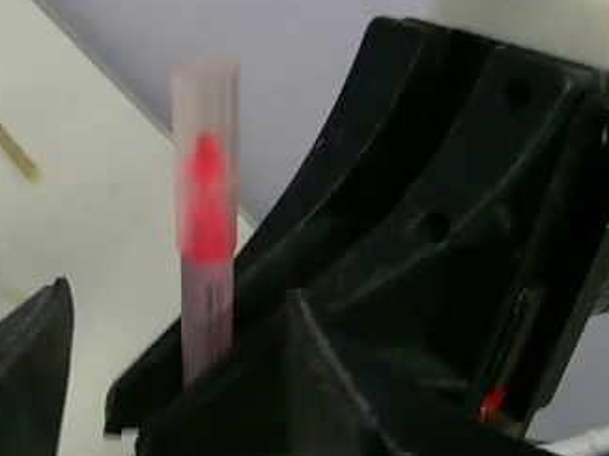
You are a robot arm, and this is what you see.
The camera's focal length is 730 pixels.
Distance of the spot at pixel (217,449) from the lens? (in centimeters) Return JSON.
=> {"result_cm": 15.6}
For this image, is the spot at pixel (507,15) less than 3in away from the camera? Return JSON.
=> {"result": false}
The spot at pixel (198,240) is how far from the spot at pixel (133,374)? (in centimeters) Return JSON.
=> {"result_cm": 4.1}
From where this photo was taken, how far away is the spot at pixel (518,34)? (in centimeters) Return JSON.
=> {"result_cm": 18.6}
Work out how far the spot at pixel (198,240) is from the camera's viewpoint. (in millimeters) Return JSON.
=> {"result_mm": 141}
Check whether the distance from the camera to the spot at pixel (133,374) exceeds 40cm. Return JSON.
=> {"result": false}
